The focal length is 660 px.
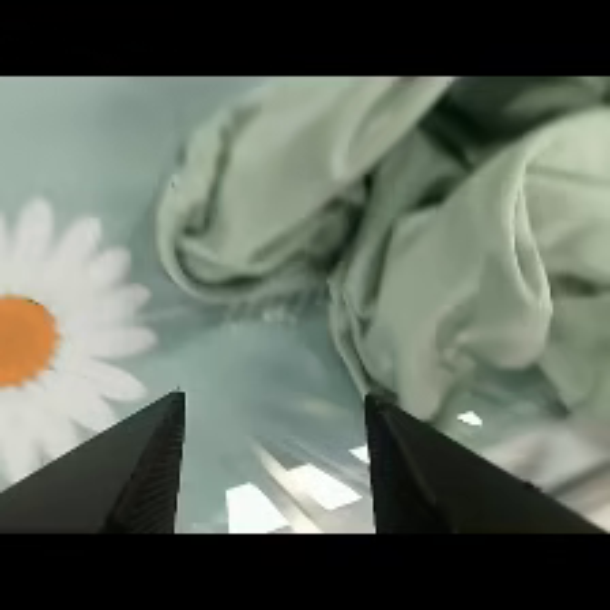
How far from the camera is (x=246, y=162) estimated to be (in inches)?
12.22

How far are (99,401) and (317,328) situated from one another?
11.5 centimetres

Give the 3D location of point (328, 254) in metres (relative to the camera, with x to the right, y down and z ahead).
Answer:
(0.022, -0.031, 0.335)

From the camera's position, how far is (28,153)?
26.4cm

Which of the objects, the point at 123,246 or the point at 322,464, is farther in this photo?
the point at 322,464

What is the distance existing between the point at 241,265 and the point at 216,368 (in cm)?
5.1

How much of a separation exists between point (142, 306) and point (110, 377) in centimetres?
3.4

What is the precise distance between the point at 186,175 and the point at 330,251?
3.33 inches

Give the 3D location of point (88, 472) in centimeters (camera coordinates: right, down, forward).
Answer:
(-2.4, 1.9, 8.0)

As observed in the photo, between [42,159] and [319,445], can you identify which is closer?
[42,159]

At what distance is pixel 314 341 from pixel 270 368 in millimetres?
28

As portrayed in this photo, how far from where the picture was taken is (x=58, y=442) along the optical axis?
0.28 m

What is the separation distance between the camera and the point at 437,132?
1.094 feet

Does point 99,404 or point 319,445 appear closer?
point 99,404

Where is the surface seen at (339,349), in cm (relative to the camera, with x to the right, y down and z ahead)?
(2.9, 1.8, 34.2)

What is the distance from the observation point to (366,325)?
339mm

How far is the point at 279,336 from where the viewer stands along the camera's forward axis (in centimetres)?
32.6

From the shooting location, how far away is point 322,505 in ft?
1.15

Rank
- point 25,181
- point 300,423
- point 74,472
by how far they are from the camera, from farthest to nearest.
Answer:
point 300,423, point 25,181, point 74,472

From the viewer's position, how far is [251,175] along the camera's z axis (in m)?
0.31

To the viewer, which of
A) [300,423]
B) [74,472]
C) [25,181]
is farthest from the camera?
[300,423]

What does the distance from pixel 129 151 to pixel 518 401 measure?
286mm

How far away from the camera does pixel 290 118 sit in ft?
1.05
